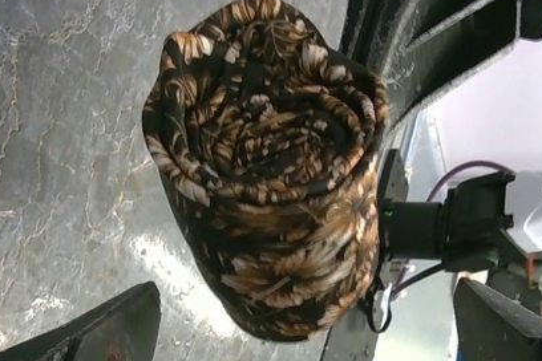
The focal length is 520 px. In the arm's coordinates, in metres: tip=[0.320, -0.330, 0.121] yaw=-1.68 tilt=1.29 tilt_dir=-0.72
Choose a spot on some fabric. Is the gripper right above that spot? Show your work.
Fabric: at (265, 124)
Where the gripper would land: (306, 291)
Offset right in the picture ≈ -0.018 m
Offset up in the picture ≈ 0.045 m
Picture right, in the arm's axes = (cos(yaw), sin(yaw)) = (cos(-1.68), sin(-1.68)) = (-0.109, -0.994)
Picture up, in the arm's axes = (-sin(yaw), cos(yaw)) = (0.994, -0.109)
Move = offset right × picture right + offset up × picture up = -0.018 × (-0.109, -0.994) + 0.045 × (0.994, -0.109) = (0.047, 0.013) m
Target = tip + move = (0.320, -0.330) + (0.047, 0.013) = (0.367, -0.317) m
Length of the move = √(0.047² + 0.013²) = 0.049 m
Lined up (within 0.02 m)? 0.049 ≥ 0.02, so no
